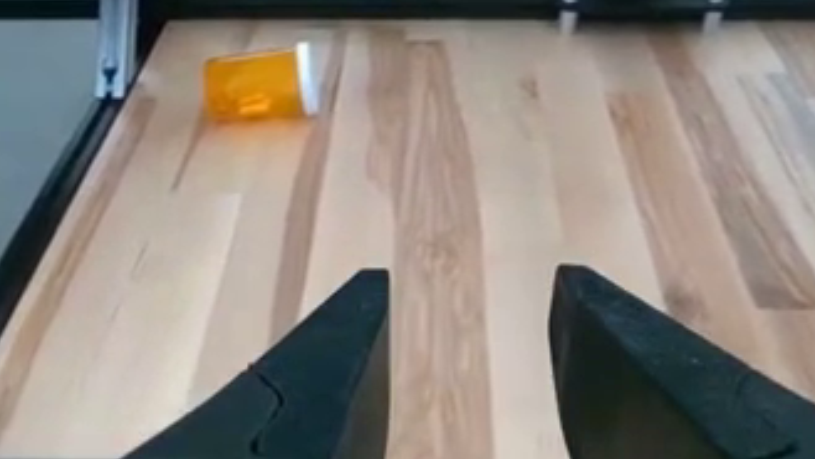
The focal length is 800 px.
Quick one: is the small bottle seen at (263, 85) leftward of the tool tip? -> yes
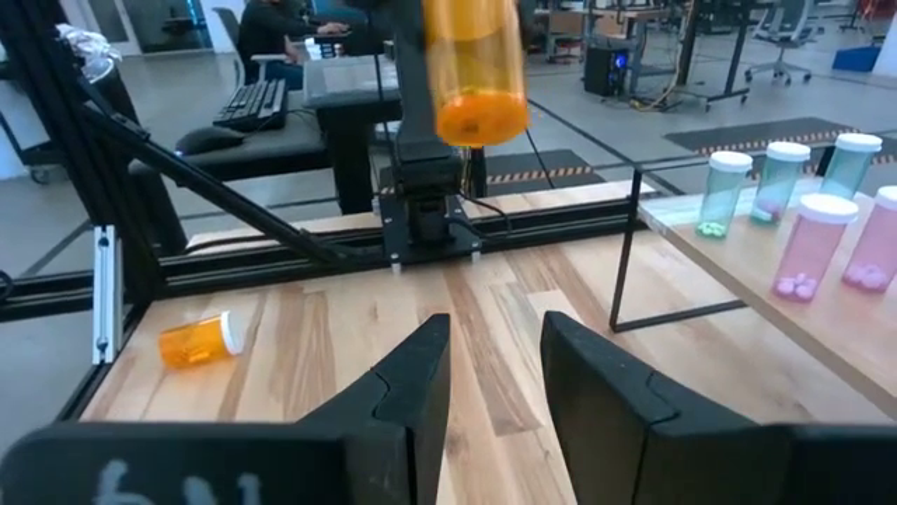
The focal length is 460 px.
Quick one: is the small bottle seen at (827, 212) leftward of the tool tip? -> no
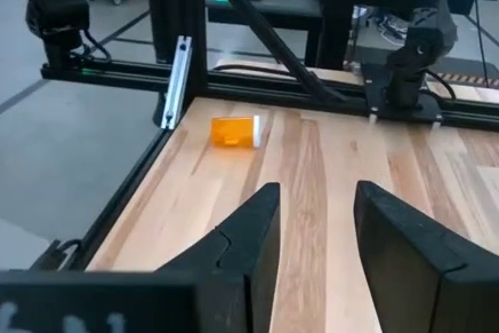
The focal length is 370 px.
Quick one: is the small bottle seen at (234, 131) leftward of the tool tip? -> yes
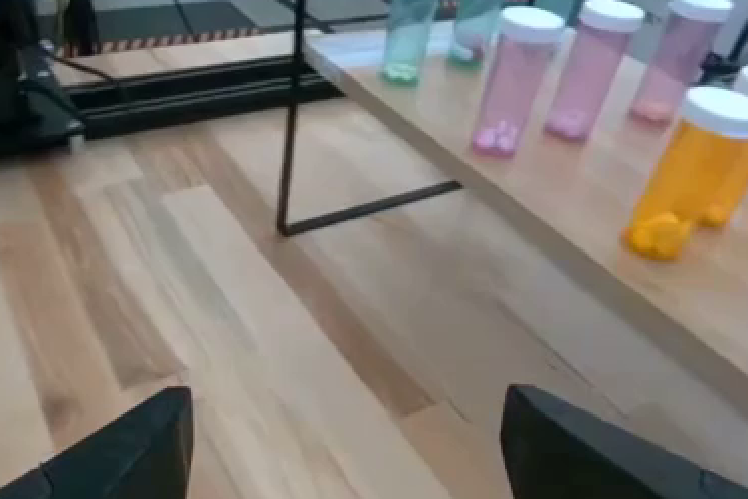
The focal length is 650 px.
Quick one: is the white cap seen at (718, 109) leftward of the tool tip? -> no
